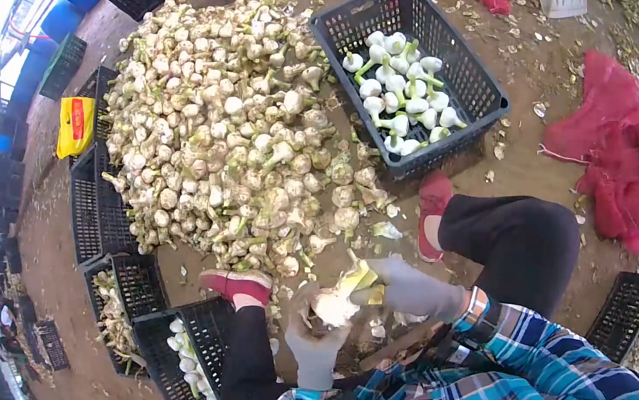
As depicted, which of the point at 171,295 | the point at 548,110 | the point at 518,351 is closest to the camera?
the point at 518,351

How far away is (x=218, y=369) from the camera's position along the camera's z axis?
2.070 feet

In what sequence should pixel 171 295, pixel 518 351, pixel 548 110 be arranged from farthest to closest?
pixel 171 295 > pixel 548 110 > pixel 518 351

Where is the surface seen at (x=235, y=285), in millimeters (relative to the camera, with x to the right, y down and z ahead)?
(-248, 248, 734)

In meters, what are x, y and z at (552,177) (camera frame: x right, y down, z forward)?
(0.705, -0.069, 0.589)

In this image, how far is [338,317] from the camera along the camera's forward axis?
31.0cm

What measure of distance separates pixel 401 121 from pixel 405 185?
0.17 metres

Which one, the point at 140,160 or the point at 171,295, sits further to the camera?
the point at 171,295

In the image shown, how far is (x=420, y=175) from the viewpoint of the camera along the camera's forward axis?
68.7 centimetres

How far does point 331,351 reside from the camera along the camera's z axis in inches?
12.46

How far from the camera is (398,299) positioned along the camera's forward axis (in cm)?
30.6

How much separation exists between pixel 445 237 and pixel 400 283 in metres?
0.28

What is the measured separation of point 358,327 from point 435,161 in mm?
509

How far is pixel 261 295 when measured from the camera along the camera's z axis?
73.4cm

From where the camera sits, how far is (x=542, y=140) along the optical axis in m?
0.60

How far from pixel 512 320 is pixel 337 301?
0.24m

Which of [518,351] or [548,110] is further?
[548,110]

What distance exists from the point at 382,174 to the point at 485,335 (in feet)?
1.68

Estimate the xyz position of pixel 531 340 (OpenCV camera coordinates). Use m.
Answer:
(0.270, 0.187, 0.232)

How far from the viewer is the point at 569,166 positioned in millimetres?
579

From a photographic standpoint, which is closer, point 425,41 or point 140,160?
point 425,41

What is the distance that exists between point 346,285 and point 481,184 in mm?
536

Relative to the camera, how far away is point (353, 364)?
0.68 meters
